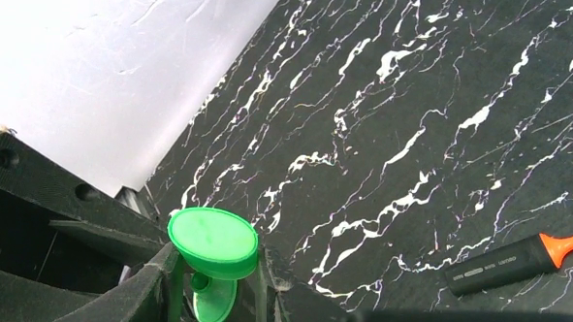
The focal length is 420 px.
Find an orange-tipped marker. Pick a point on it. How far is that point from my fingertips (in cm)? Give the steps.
Where the fingertips would meet: at (218, 252), depth ~ 14.9 cm
Orange-tipped marker: at (529, 258), depth ~ 30.2 cm
Forward = object depth - fingertip depth = 30.2 - 14.9 = 15.3 cm
Right of the fingertips ~ 21.7 cm
Down from the fingertips ~ 2.3 cm
Straight-line distance = sqrt(forward**2 + right**2 + down**2) = sqrt(15.3**2 + 21.7**2 + 2.3**2) = 26.7 cm
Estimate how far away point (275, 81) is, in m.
0.581
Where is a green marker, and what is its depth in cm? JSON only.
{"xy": [213, 237], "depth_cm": 12.6}
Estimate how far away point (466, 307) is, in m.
0.333
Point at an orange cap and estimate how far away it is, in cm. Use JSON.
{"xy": [561, 246], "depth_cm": 29.3}
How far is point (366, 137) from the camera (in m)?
0.451
